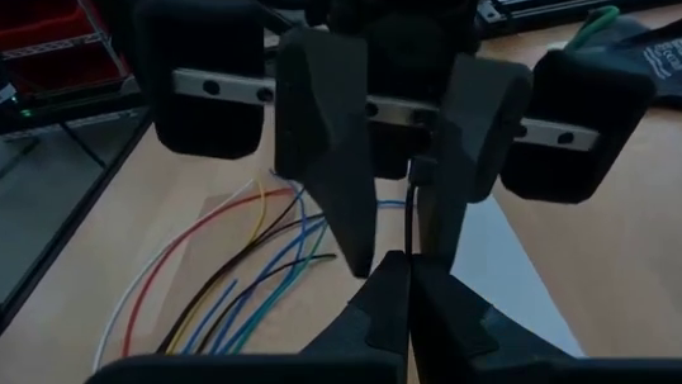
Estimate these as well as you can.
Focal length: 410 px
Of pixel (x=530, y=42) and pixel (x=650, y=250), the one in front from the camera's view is pixel (x=650, y=250).
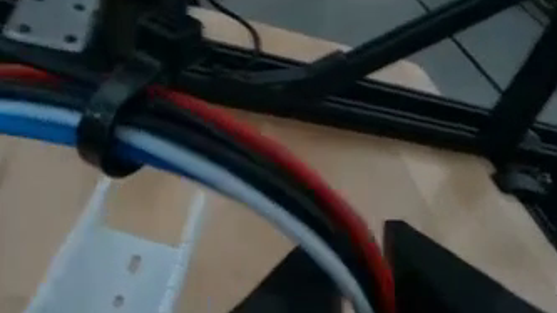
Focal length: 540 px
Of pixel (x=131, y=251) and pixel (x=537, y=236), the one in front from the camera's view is pixel (x=131, y=251).
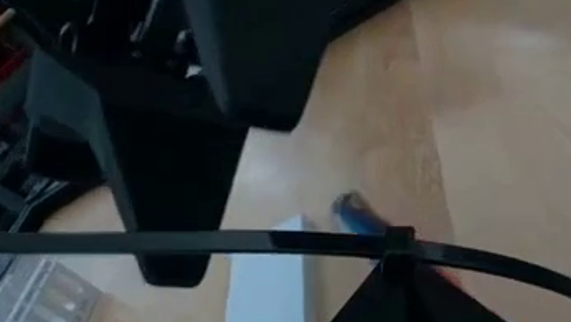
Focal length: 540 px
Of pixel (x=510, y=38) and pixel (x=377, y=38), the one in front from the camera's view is pixel (x=510, y=38).
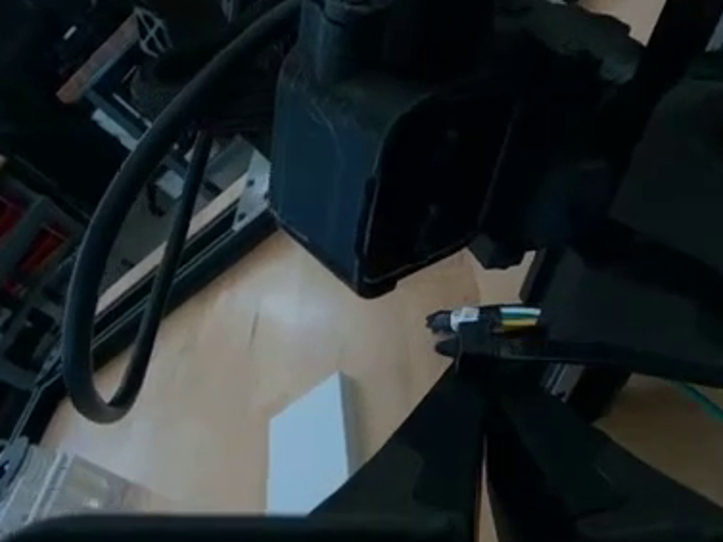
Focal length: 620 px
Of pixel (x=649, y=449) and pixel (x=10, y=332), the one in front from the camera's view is pixel (x=649, y=449).
